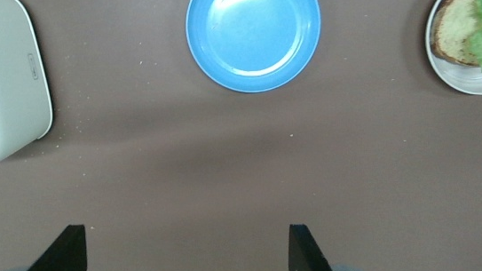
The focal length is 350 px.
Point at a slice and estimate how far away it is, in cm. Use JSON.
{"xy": [454, 22], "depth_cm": 51.3}
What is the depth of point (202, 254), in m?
0.614
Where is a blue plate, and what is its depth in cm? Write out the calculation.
Position in the image: (254, 11)
Edges: (186, 23), (320, 23)
Apparent size = 320 - 186 = 134 px
Actual size: about 19.8 cm
Depth = focal length * actual size / apparent size = 350 * 19.8 / 134 = 51.7 cm
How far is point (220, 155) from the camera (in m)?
0.575
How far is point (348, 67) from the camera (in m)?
0.548
